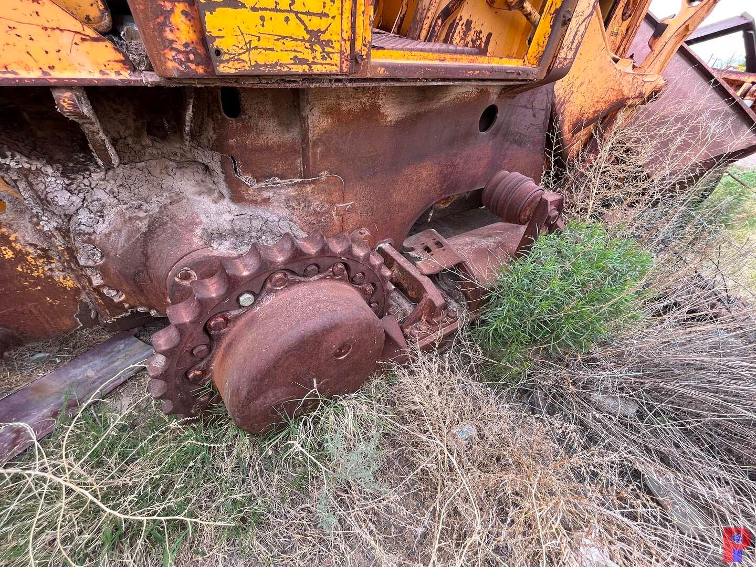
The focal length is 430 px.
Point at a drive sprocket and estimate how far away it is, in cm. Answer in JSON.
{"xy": [242, 293], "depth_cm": 115.6}
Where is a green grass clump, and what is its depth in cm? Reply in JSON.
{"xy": [565, 293], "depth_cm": 157.0}
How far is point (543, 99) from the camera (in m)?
1.86
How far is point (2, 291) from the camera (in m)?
1.25
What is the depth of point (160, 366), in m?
1.12
